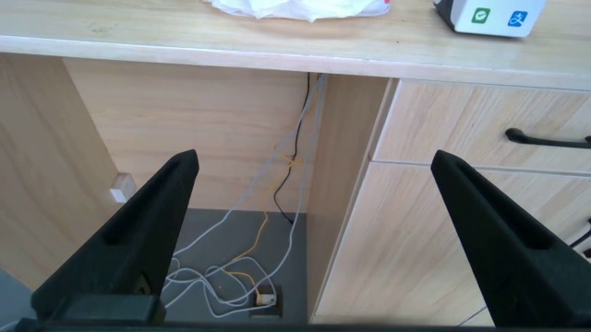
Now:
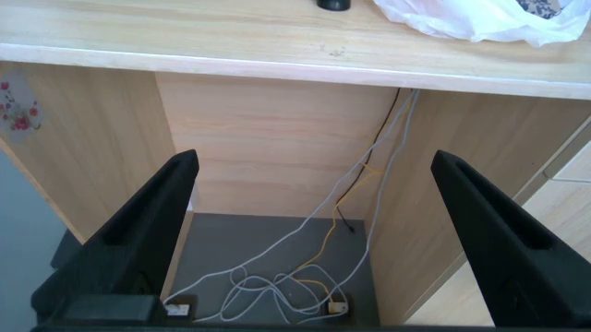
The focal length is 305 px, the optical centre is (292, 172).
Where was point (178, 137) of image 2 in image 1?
[103, 130]
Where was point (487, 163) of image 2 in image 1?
[347, 148]
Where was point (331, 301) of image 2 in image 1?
[257, 292]
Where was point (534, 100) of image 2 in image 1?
[364, 81]
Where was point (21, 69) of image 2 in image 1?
out of view
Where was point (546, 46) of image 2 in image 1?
[333, 21]
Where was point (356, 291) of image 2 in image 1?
[287, 284]
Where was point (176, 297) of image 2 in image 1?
hidden
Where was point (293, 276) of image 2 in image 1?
[225, 268]
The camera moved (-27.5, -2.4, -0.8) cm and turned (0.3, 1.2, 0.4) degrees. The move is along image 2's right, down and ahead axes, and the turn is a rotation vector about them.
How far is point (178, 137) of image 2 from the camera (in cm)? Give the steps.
Same point in image 1: (103, 130)
Lens distortion: small
With the camera's turn undone = (103, 130) rotated by (-0.3, -1.2, -0.4) degrees = (94, 132)
Parallax in x = 94 - 178 = -84 px
Pixels from centre = 94 - 292 = -198 px
Depth = (focal length · move right - pixels from centre · move ahead) / parallax = (305 · (-27.5) - (-198) · (-0.8)) / (-84) = (-8387.5 - 158.4) / (-84) = -8545.9 / (-84) = 101.7 cm
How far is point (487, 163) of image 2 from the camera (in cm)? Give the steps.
Same point in image 1: (347, 148)
Lens distortion: small
With the camera's turn undone = (347, 148) rotated by (-0.3, -1.2, -0.4) degrees = (340, 149)
Parallax in x = 340 - 487 = -147 px
Pixels from centre = 340 - 292 = 48 px
Depth = (focal length · move right - pixels from centre · move ahead) / parallax = (305 · (-27.5) - 48 · (-0.8)) / (-147) = (-8387.5 - (-38.4)) / (-147) = -8349.1 / (-147) = 56.8 cm
